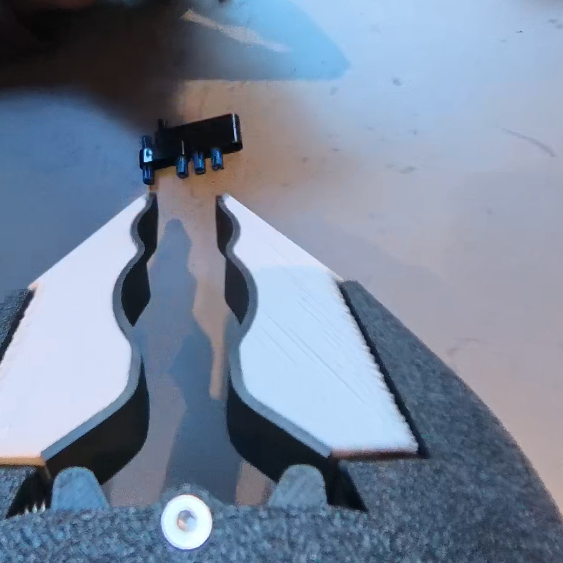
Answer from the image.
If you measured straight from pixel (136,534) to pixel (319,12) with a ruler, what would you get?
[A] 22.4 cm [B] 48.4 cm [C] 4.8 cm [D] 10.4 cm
A
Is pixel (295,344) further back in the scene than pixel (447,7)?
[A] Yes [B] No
B
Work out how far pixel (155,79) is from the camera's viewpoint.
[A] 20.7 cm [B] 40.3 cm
A
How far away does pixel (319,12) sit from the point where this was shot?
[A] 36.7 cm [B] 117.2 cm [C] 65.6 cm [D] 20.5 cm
D
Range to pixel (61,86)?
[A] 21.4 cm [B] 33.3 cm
A
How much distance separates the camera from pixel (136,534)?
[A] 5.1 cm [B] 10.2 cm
A
